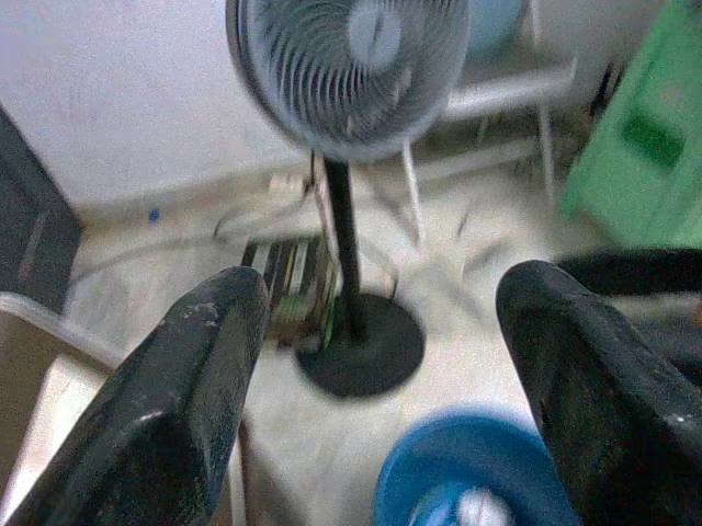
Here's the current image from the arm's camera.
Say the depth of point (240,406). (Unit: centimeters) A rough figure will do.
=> The depth is 9 cm.
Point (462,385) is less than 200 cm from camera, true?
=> yes
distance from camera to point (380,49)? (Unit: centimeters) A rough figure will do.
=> The depth is 45 cm.
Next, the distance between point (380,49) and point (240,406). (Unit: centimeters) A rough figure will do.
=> 44 cm or so.
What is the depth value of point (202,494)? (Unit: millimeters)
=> Depth: 67 mm.
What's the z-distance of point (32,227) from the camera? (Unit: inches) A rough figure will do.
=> Roughly 41 in from the viewpoint.
